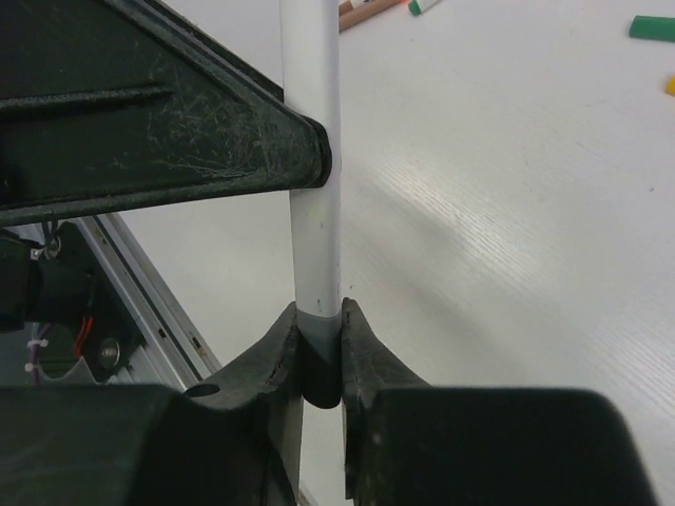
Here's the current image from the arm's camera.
which nearer pixel (265, 392) or pixel (480, 63): pixel (265, 392)
which nearer pixel (208, 39) or pixel (269, 311): pixel (208, 39)
pixel (193, 94) range from camera: 8.5 cm
pixel (181, 73) depth: 8.4 cm
sensor-to-pixel (285, 55) distance: 8.8 cm
pixel (285, 55) ↔ pixel (208, 39) distance: 2.1 cm
